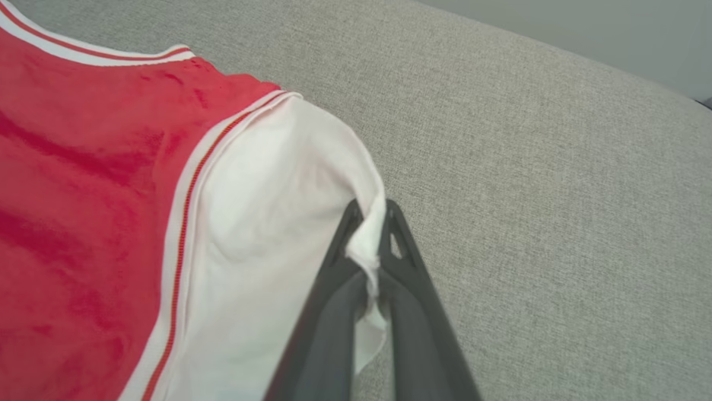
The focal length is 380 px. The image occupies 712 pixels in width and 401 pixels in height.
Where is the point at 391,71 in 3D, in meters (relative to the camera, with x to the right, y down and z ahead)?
(0.024, -0.087, 0.246)

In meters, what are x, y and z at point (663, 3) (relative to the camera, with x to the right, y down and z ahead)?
(0.363, -0.232, 0.408)

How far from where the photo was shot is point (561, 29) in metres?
0.48

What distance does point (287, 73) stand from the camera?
229mm

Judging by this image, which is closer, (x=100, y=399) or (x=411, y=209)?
(x=100, y=399)

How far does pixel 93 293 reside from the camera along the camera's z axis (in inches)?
6.47

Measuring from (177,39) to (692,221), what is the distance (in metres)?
0.35

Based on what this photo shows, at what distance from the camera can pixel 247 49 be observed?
0.766ft

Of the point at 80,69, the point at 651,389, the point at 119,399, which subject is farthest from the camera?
the point at 80,69

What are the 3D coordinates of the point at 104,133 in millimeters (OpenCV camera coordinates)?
(-129, -34, 187)

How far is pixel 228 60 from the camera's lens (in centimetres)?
22.6

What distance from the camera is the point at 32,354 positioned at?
151 millimetres

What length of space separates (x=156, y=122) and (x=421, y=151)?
0.15m

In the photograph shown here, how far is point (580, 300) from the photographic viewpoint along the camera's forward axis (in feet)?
0.64

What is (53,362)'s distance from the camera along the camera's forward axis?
0.15m

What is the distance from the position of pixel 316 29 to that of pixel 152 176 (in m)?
0.15

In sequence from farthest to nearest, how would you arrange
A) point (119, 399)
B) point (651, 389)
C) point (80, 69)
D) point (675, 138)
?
point (675, 138)
point (80, 69)
point (651, 389)
point (119, 399)

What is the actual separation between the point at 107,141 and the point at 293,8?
0.16 metres

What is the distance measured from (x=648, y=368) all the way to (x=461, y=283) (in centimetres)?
10.3

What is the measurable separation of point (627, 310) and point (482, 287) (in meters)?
0.08

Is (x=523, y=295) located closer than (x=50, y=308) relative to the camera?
No

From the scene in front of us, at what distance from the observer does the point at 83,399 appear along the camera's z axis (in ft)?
0.49

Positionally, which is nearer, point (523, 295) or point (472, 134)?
point (523, 295)
